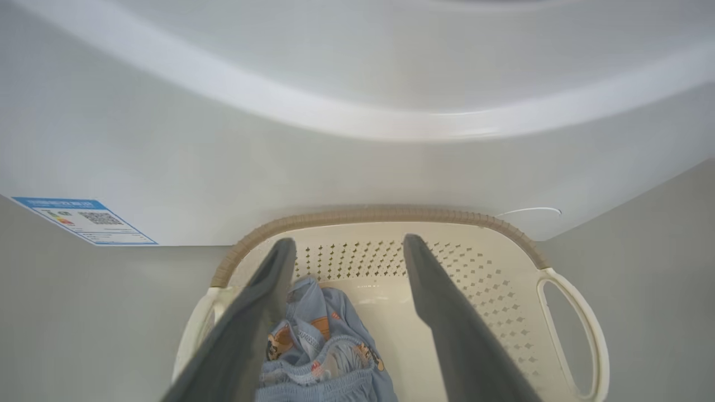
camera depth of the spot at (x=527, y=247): 240 millimeters
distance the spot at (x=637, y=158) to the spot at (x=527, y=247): 107 millimeters
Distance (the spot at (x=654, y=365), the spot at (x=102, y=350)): 665 millimeters
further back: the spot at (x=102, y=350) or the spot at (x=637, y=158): The spot at (x=102, y=350)
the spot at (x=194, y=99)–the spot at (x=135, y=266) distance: 292 millimeters
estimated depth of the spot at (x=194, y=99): 136 millimeters
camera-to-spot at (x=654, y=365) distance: 329 millimeters
